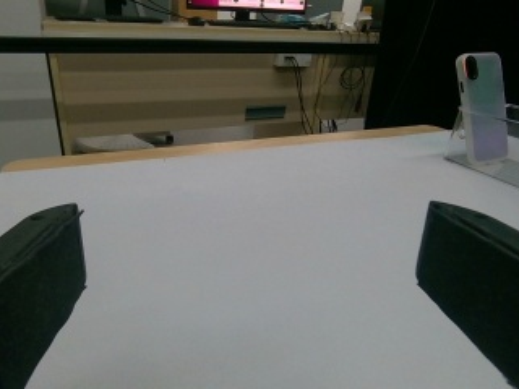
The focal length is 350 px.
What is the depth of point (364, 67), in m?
1.742
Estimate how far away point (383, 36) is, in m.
1.445
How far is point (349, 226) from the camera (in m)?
0.323
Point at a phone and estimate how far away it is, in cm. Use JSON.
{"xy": [479, 65], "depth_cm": 46.4}
